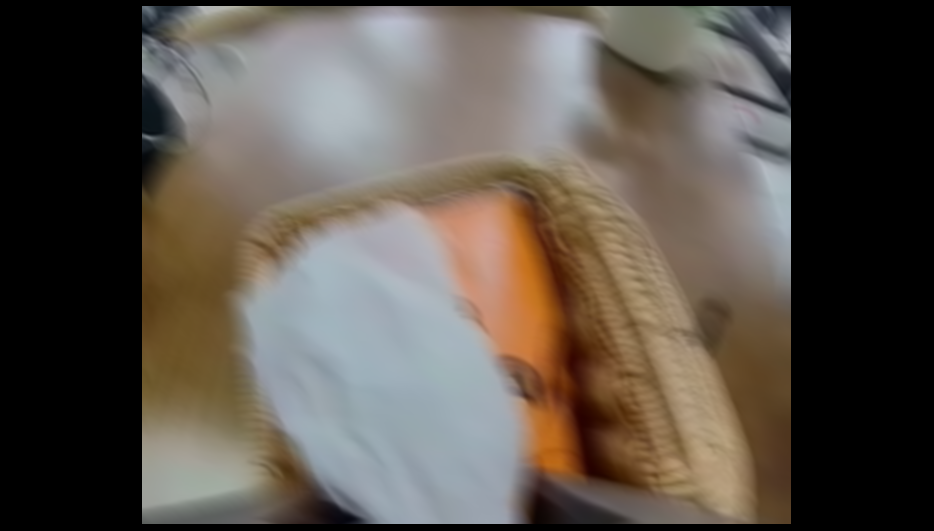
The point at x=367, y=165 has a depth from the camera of 11 in.
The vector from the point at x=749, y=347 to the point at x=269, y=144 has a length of 17 in.
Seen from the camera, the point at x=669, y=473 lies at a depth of 3 in.
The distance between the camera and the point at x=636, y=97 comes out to 13 in.
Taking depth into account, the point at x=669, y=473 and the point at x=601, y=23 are 18 in apart.
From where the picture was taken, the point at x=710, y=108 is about 13 in away.
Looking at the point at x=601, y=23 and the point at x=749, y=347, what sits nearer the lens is the point at x=749, y=347.
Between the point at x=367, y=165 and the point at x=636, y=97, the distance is 11 in.
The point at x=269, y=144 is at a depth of 12 in.
